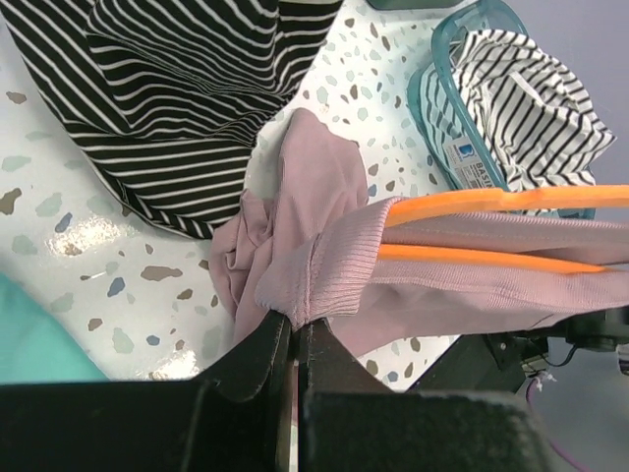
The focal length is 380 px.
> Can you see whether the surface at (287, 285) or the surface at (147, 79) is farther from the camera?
the surface at (147, 79)
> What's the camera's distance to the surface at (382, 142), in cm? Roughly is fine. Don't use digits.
forty-seven centimetres
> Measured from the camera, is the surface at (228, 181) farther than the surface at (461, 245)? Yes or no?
yes
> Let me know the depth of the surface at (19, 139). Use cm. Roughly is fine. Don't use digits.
twenty-six centimetres
